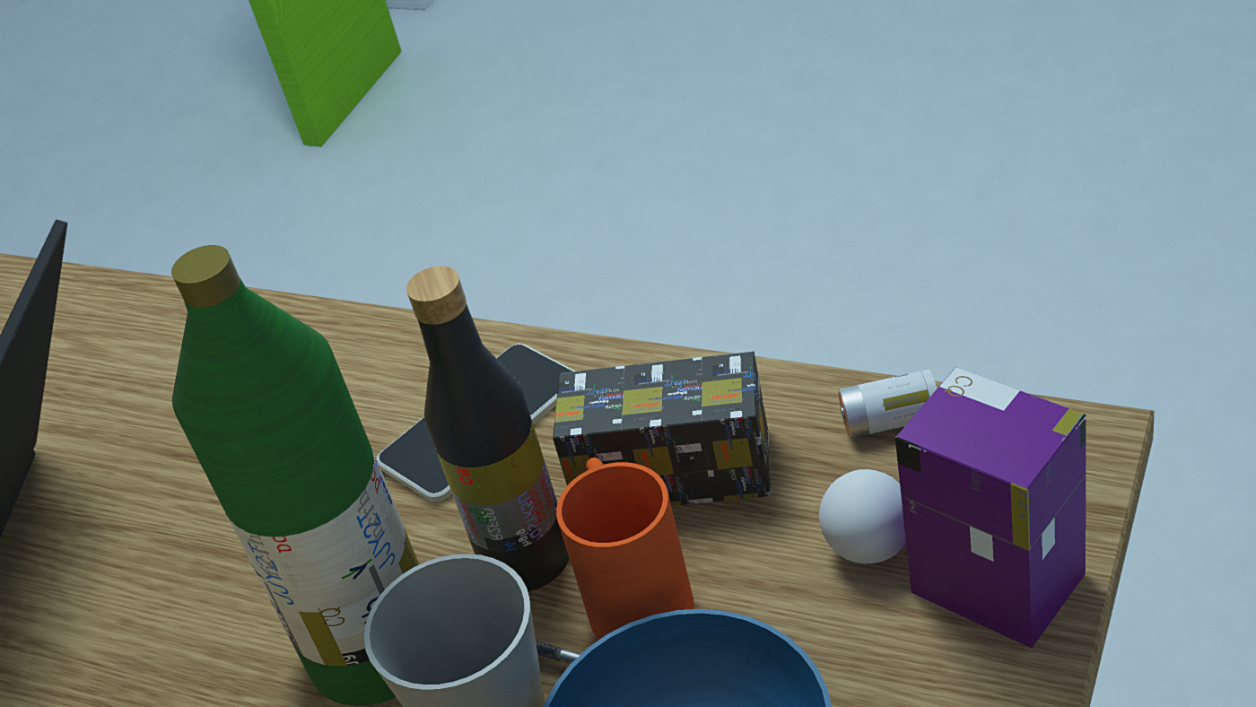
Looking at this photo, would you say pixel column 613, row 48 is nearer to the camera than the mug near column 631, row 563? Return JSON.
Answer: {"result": false}
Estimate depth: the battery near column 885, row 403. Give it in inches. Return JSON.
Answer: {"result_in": 41.6}
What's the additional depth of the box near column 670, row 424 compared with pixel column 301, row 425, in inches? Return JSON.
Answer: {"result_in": 6.6}
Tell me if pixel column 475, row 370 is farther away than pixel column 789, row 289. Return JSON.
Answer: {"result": false}
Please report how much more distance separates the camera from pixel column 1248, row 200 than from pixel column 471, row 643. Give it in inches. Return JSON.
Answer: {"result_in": 50.6}
